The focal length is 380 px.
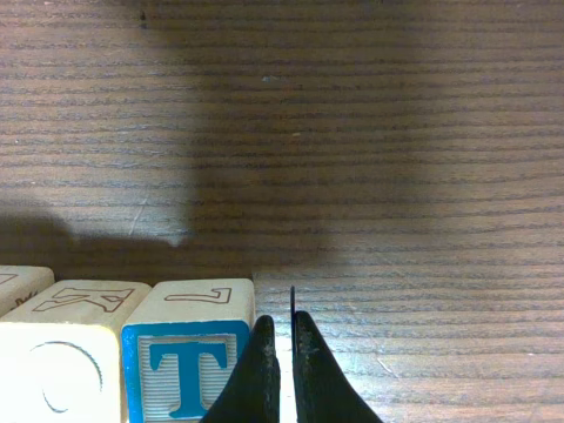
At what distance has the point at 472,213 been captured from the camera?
0.115 meters

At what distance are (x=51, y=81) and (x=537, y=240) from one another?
0.150m

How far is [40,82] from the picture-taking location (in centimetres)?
10.4

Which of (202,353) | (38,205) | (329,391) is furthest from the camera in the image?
(38,205)

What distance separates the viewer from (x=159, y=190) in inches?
4.31

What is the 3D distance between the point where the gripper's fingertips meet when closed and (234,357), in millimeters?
12

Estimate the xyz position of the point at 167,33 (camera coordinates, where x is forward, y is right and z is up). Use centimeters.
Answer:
(10.3, -3.1, 4.9)

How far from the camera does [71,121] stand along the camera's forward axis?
0.347 feet

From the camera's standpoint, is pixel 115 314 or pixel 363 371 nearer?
pixel 115 314

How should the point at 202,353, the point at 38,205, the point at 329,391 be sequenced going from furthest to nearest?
1. the point at 38,205
2. the point at 202,353
3. the point at 329,391

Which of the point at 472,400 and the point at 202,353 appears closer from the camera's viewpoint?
the point at 202,353

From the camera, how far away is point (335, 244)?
114 mm

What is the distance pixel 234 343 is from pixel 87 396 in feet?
0.116

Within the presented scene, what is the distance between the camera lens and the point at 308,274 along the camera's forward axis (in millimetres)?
115

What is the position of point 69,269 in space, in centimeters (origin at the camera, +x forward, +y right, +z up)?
(11.2, -6.3, -1.7)

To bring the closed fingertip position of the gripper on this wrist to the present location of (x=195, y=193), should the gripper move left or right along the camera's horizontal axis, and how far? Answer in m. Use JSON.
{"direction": "left", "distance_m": 0.023}

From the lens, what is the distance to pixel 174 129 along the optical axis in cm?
10.7

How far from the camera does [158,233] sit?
11.2 centimetres

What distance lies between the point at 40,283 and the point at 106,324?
0.034m

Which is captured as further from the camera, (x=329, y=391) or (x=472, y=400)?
(x=472, y=400)

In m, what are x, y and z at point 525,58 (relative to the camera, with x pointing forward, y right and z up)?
(0.109, 0.069, 0.044)

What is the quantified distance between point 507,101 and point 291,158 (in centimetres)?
6.4

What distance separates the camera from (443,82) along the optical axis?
109 mm

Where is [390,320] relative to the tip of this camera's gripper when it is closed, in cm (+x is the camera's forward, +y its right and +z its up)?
(2.4, 3.5, 0.1)

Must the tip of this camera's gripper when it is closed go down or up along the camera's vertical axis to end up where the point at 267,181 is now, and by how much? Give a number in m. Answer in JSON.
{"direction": "up", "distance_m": 0.043}

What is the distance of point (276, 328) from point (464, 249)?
62mm
